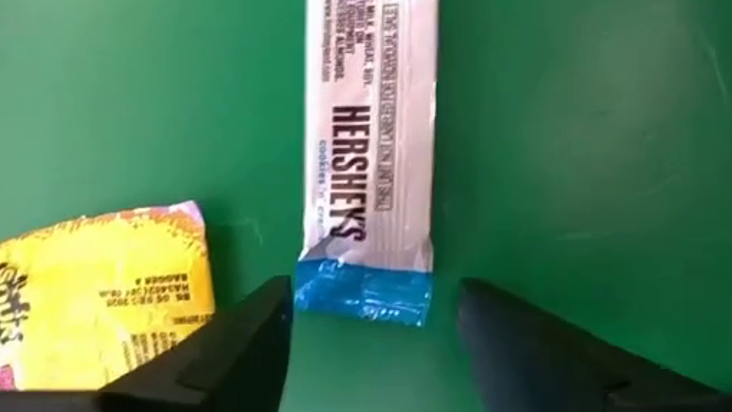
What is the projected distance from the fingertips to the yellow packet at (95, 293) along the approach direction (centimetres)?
0.7 centimetres
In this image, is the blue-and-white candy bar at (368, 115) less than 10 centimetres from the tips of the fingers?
yes
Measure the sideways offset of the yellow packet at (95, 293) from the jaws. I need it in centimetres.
left: 7.2 centimetres
